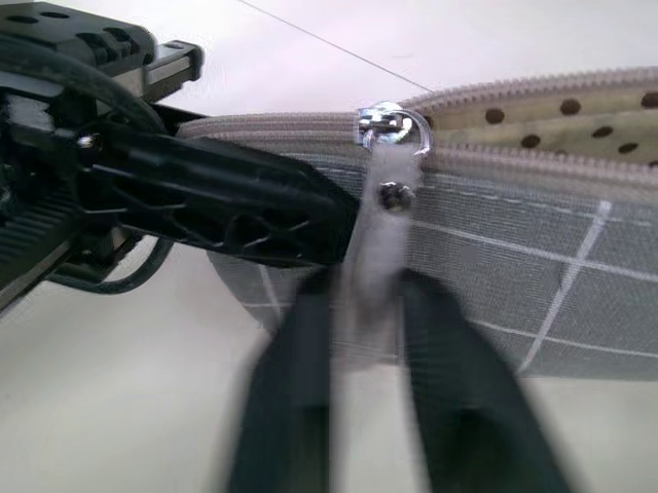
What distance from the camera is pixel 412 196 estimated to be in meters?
0.083

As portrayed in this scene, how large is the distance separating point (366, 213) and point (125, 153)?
55 millimetres

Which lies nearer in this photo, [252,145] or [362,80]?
[252,145]

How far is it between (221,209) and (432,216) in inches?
1.87

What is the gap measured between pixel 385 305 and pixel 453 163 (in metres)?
0.035

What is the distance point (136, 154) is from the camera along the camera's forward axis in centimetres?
9.0

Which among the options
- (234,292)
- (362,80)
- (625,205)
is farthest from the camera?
(362,80)

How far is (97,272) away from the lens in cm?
10.9

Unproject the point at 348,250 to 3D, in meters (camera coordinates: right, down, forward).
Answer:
(0.005, 0.001, 0.092)

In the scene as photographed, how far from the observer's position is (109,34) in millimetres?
106

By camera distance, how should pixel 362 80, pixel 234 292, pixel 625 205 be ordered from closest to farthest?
1. pixel 625 205
2. pixel 234 292
3. pixel 362 80

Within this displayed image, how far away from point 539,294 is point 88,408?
0.184m

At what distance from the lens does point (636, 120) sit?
9.1cm

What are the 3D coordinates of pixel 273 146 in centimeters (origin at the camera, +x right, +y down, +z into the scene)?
(-1.2, -2.5, 10.1)

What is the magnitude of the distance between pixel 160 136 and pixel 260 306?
0.071 meters

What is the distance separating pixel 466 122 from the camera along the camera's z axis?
0.322 ft

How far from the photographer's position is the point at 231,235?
3.67 inches

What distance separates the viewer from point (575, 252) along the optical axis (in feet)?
0.298

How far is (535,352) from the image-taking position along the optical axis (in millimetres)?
125

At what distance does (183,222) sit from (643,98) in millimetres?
108

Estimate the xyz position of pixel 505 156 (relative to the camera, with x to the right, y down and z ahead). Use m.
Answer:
(0.036, -0.018, 0.079)

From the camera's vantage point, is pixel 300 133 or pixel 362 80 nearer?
pixel 300 133

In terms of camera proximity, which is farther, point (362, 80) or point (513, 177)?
point (362, 80)
